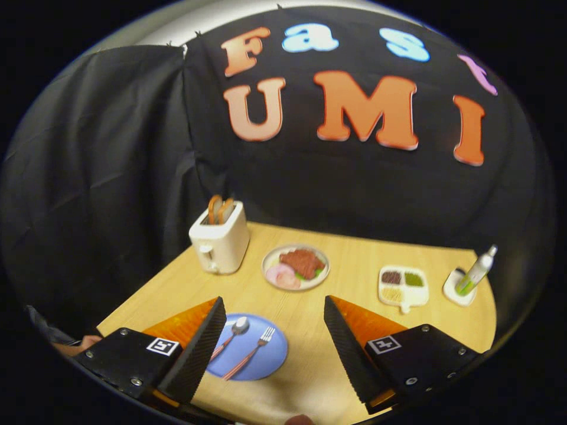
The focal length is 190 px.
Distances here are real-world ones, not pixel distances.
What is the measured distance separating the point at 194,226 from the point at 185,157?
0.593 meters

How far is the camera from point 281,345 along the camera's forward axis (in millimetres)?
304

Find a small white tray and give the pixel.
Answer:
(452, 289)

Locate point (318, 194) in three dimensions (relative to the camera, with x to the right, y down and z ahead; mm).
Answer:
(144, -85, 784)

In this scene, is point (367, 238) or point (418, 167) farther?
point (367, 238)

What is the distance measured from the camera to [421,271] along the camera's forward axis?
0.470m

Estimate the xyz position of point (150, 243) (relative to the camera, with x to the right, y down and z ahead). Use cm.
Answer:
(-67.4, 17.4, 80.3)

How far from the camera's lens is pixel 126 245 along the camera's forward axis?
2.224 ft

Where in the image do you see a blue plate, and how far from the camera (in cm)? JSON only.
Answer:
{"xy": [262, 360], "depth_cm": 27.3}

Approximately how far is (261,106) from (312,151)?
0.305m

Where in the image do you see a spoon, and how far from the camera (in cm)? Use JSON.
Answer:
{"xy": [234, 332], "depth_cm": 33.9}

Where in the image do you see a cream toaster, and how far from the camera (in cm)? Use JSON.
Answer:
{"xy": [219, 241], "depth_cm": 47.6}

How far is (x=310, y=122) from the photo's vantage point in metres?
0.634

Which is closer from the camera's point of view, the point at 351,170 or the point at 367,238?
the point at 351,170

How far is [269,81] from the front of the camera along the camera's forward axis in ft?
1.955

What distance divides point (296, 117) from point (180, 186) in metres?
0.670

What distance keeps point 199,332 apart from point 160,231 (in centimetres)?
98.5

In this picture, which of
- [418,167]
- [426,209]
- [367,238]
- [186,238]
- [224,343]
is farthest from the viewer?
[186,238]

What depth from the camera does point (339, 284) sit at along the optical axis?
49.1 centimetres

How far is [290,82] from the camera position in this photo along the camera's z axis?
22.47 inches

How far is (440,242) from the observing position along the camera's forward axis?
61.1 cm
